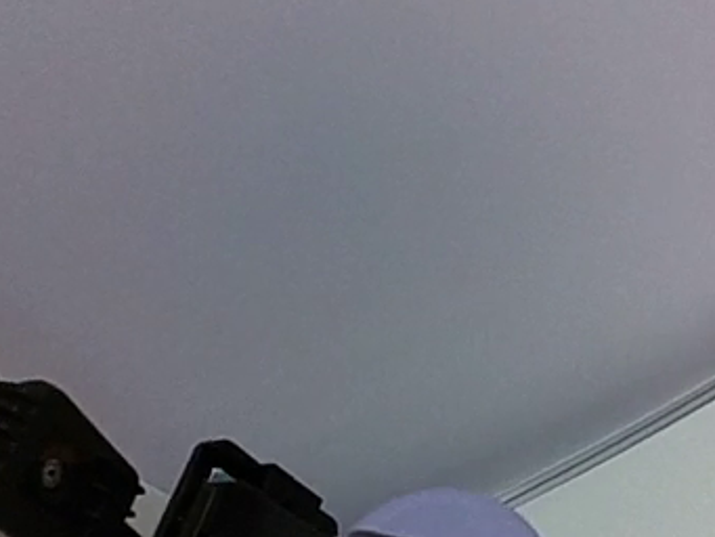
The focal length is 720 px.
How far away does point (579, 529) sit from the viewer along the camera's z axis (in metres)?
0.566

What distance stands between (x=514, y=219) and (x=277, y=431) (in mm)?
262

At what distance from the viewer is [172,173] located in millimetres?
480

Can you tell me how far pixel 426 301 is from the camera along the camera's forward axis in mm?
582

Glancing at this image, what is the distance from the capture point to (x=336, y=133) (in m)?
0.506

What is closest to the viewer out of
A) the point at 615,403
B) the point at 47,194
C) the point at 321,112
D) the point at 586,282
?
the point at 47,194

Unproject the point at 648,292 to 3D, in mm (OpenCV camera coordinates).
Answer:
(285, 23, 662)

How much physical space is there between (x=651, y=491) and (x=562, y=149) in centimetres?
31.3

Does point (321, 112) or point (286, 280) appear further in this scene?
point (286, 280)

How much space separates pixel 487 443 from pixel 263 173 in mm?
340

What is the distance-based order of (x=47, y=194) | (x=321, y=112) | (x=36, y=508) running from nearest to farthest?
(x=36, y=508), (x=47, y=194), (x=321, y=112)

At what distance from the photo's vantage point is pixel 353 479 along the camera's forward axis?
62.1 centimetres

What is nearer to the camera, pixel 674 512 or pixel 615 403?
pixel 674 512

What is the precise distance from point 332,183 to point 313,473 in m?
0.254

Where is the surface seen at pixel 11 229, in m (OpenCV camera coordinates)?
(-0.239, -0.027, 0.455)

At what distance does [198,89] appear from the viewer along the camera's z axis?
18.26 inches

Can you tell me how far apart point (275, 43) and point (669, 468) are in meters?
0.496

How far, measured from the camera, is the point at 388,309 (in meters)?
0.571

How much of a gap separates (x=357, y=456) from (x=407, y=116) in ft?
0.964

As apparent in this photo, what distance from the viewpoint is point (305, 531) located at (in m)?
0.191

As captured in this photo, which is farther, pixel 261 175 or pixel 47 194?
pixel 261 175

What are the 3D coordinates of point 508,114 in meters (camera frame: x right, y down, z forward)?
(0.116, -0.121, 0.543)

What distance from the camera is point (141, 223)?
1.589 feet
